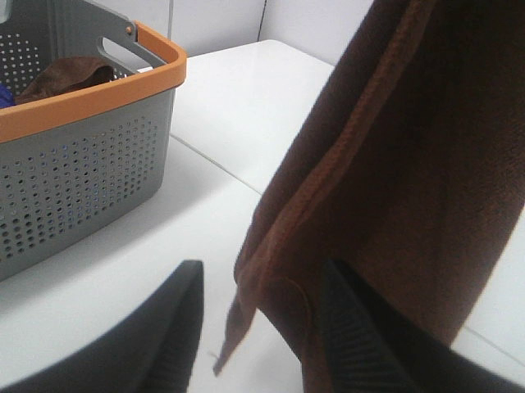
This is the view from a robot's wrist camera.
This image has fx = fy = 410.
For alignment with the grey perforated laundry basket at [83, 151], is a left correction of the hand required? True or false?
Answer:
True.
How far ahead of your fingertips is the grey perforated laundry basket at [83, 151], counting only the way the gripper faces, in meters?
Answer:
0.284
